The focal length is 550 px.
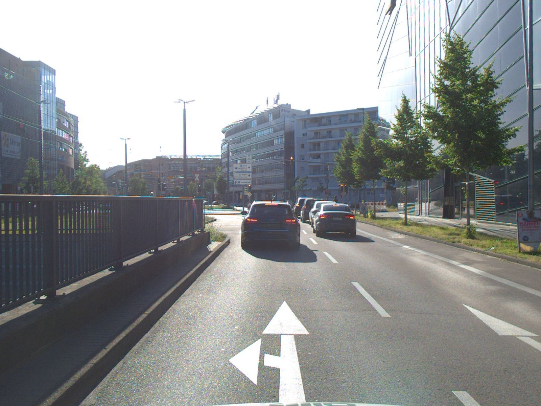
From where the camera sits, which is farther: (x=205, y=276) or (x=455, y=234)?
(x=455, y=234)

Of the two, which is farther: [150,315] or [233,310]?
[233,310]

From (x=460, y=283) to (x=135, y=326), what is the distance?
6.72m

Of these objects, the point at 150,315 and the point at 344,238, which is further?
the point at 344,238

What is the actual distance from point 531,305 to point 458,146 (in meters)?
12.5

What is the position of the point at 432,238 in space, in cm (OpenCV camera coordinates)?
(657, 135, 2194)

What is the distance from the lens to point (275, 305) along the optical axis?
8.11m

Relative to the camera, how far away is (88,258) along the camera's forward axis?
661 cm

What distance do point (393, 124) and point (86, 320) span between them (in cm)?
2665

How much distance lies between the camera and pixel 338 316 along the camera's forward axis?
7480 mm

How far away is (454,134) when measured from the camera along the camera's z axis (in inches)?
783

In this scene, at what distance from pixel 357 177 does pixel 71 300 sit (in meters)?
36.2

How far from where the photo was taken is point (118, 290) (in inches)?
282

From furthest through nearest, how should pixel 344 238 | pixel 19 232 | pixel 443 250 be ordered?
1. pixel 344 238
2. pixel 443 250
3. pixel 19 232

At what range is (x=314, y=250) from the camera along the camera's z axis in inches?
663

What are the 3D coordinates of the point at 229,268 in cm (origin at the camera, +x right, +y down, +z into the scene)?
(-92, 139, 1227)

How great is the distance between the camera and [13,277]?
467 cm

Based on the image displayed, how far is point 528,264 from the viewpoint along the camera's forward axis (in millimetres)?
13626

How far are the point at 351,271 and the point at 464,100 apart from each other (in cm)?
1083

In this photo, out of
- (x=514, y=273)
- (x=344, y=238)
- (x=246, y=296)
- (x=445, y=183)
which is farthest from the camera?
(x=445, y=183)

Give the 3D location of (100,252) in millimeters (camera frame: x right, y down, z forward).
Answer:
(-2145, 598, 6965)

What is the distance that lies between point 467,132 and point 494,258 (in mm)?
6153

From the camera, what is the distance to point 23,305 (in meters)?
4.74
